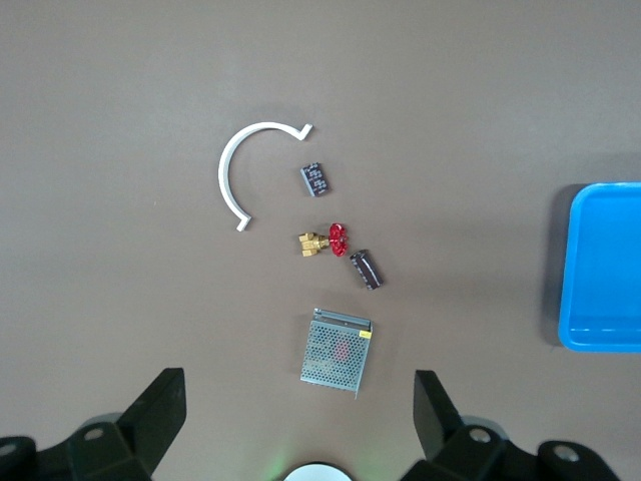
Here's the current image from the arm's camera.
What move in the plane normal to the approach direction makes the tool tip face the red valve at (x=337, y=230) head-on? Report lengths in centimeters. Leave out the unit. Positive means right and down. (3.0, -4.5)
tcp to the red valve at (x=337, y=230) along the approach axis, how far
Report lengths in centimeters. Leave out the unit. 43.3
